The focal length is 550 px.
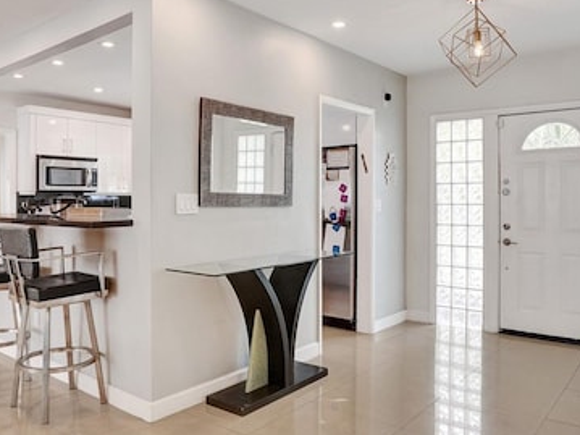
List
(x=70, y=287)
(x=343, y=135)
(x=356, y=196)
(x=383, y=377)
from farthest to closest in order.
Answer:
(x=343, y=135), (x=356, y=196), (x=383, y=377), (x=70, y=287)

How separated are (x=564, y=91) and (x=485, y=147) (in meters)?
0.83

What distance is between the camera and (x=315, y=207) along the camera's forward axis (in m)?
4.46

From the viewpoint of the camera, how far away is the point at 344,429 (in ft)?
10.1

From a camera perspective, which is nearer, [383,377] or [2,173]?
[383,377]

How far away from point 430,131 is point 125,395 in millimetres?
3812

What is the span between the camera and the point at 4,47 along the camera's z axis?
4.36 meters

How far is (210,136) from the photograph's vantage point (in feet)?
11.2

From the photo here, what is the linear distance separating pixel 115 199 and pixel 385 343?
2.86m

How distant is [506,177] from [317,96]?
2036mm

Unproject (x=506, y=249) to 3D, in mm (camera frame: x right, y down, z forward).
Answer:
(2008, 291, 5168)

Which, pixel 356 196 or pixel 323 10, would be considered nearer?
pixel 323 10

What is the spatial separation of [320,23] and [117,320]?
99.1 inches

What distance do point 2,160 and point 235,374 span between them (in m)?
4.85

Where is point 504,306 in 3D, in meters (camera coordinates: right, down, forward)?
(1.99, 0.81, 5.19)

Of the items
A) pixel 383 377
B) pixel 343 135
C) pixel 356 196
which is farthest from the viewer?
pixel 343 135

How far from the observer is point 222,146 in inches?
139

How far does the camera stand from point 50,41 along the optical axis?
3822 mm

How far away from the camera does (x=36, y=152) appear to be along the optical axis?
20.4 ft

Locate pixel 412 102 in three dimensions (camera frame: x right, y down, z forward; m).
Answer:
(1.28, -1.20, 5.68)

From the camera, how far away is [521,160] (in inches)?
199

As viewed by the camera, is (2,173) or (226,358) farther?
(2,173)

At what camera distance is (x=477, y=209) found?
5.33 metres
